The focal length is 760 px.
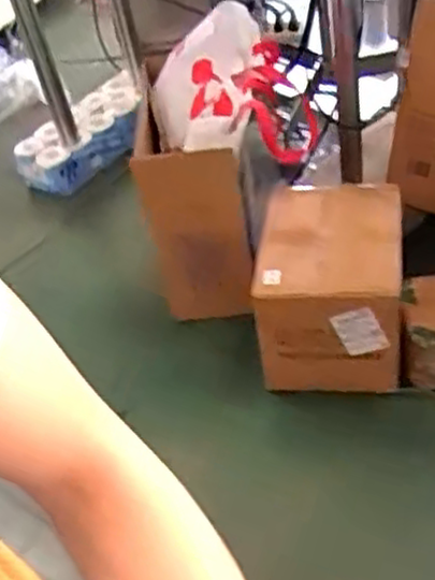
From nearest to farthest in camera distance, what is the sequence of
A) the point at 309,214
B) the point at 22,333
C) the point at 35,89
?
the point at 22,333 < the point at 309,214 < the point at 35,89

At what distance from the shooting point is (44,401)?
1.169 ft

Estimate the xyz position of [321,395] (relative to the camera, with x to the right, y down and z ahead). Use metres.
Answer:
(0.209, 0.212, 1.509)

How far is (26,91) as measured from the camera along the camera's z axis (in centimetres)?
243.4

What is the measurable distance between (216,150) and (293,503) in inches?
25.20

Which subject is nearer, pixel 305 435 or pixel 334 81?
pixel 305 435

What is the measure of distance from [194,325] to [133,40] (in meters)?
1.02

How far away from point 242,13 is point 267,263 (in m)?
0.55

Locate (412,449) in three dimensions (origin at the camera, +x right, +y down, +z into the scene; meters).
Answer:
(0.369, 0.300, 1.401)

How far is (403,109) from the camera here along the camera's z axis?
1.63 m

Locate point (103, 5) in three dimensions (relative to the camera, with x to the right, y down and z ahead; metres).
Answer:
(-0.323, -0.801, 2.334)

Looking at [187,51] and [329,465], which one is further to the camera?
[187,51]

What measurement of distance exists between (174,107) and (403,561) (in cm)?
97.1

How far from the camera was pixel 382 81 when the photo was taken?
2225mm

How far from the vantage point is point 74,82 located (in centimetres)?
245.5

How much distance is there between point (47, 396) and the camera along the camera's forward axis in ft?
1.18

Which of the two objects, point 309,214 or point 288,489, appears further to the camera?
point 309,214

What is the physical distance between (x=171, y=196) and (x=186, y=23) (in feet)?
3.04

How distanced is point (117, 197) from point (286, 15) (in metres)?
0.72

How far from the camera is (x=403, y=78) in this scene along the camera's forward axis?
1.60 meters

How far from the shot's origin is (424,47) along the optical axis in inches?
60.81

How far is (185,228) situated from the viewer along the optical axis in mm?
1515

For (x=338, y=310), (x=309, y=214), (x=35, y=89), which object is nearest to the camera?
(x=338, y=310)
